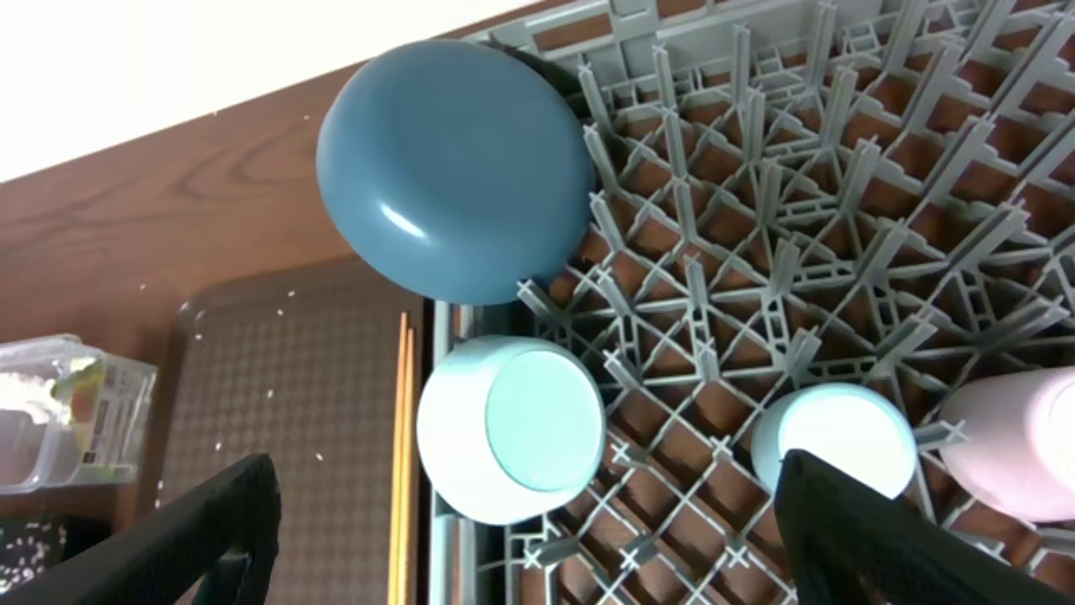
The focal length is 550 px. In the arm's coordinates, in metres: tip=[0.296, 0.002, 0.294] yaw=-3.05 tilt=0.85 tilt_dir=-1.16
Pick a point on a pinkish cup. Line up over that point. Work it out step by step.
Pinkish cup: pixel (1013, 462)
Going straight down, the gripper lands at: (682, 505)
Error right in the image ≈ 0.151 m
Error up in the image ≈ 0.017 m
Image right, in the arm's axes = (cos(yaw), sin(yaw)) = (cos(-3.05), sin(-3.05)) = (-0.996, -0.091)
Image up, in the arm's axes = (-sin(yaw), cos(yaw)) = (0.091, -0.996)
Move = error right * image right + error up * image up = 0.151 * (-0.996, -0.091) + 0.017 * (0.091, -0.996) = (-0.149, -0.031) m
New position = tip + move = (0.296, 0.002) + (-0.149, -0.031) = (0.147, -0.029) m
Length of the move = sqrt((-0.149)^2 + (-0.031)^2) = 0.152 m
Lined up to begin with (within 0.02 m)? 0.152 >= 0.02, so no
